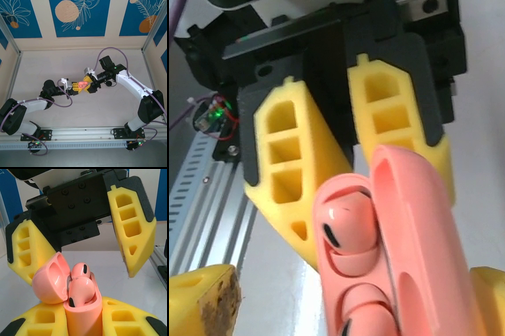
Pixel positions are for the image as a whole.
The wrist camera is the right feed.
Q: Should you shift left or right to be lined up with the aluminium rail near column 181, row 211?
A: That's left.
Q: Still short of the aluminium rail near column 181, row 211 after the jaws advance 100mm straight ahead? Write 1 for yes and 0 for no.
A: 1
